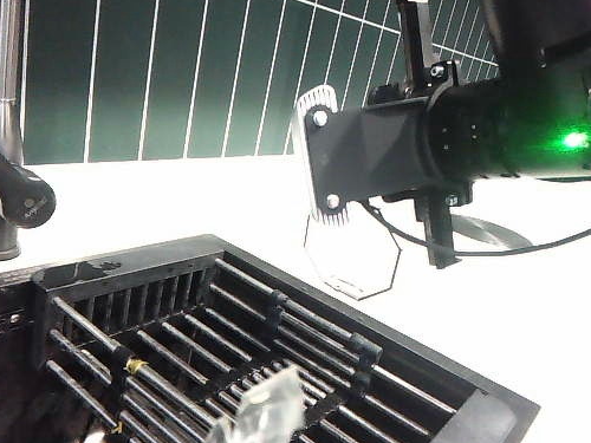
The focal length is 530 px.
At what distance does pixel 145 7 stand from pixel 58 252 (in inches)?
11.62

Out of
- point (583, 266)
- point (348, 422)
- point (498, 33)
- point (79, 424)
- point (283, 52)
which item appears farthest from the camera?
point (583, 266)

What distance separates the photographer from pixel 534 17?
0.238m

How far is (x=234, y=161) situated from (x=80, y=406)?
1.381 feet

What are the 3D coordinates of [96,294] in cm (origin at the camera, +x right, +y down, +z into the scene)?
(-17.9, 6.6, 47.8)

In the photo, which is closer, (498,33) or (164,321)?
(498,33)

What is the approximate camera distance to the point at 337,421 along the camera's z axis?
0.488 meters

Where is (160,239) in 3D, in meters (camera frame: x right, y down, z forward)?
(-0.154, 0.020, 0.608)

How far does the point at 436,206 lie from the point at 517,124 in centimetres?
8.6

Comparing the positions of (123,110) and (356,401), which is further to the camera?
(123,110)

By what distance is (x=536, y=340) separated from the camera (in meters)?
0.581

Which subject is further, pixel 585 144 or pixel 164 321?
pixel 164 321

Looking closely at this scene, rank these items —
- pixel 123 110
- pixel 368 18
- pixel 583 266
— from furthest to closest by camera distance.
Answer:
pixel 368 18 → pixel 583 266 → pixel 123 110

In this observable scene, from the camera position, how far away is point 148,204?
2.307ft

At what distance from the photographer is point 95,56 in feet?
1.924

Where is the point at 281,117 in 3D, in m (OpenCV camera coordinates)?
(-0.022, -0.171, 0.887)

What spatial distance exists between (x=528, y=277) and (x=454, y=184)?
520mm

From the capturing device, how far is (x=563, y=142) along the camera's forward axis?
0.256 metres

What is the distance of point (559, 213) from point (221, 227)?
0.904 meters

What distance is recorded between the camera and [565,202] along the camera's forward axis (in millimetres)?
1420

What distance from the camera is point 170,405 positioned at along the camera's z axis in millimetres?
379

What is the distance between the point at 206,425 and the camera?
0.350 m

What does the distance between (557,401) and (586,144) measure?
309mm
